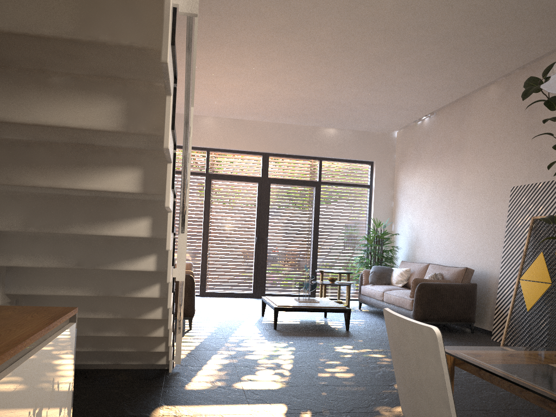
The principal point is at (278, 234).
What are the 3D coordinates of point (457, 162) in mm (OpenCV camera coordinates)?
(2869, -1162, 7664)

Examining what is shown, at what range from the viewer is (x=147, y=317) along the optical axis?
9.80 ft

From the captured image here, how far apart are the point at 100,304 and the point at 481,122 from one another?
619 centimetres

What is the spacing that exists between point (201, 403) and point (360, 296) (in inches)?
220

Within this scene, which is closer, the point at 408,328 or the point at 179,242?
the point at 408,328

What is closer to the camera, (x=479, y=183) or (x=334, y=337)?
(x=334, y=337)

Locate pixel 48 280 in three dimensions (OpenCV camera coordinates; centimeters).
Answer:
(-125, 25, 260)

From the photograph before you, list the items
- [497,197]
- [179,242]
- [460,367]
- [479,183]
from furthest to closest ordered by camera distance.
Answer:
[479,183] → [497,197] → [179,242] → [460,367]

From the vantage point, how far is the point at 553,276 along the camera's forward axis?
5275 millimetres

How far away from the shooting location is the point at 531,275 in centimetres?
559

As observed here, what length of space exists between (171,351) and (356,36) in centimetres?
384

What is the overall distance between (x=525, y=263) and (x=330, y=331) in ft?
8.25

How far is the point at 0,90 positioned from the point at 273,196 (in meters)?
8.27

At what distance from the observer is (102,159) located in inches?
71.7

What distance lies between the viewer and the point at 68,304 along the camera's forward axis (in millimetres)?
2899

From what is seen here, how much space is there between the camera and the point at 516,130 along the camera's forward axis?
6317 mm

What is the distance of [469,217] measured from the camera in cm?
726

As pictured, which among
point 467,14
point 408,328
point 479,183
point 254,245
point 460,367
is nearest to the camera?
point 408,328

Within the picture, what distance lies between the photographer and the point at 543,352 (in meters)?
2.12

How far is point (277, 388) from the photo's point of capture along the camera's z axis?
3.75 metres

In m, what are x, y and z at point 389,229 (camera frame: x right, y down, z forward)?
(2.32, -0.10, 9.99)

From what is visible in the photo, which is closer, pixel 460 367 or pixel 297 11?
pixel 460 367

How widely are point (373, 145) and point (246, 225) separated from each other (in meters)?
3.11
